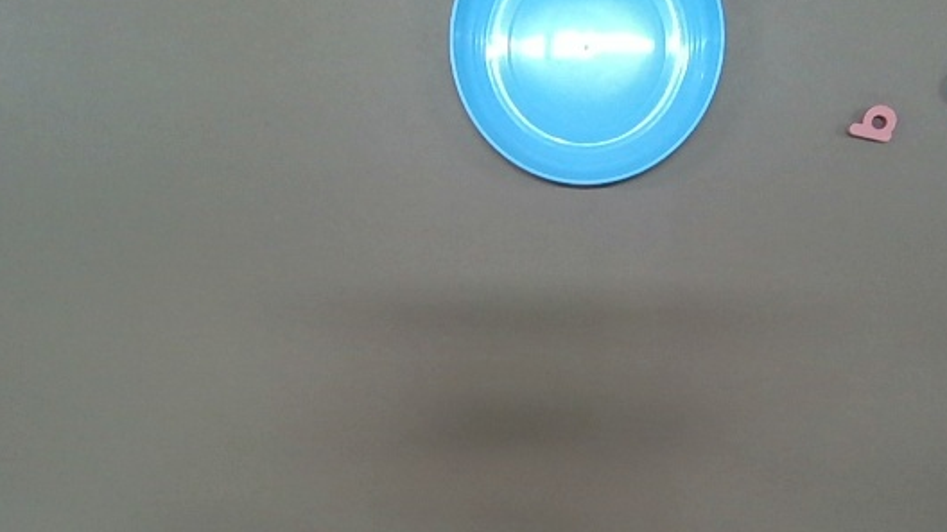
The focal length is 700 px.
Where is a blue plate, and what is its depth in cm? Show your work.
Position in the image: (589, 36)
Endpoints: (451, 43), (723, 43)
Size in pixels = 723 − 451 = 272 px
True size ≈ 19.6 cm
Depth = focal length × true size / size in pixels = 700 × 19.6 / 272 = 50.4 cm
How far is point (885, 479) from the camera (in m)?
0.60
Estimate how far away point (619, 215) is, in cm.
55.1
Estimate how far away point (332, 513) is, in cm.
62.9
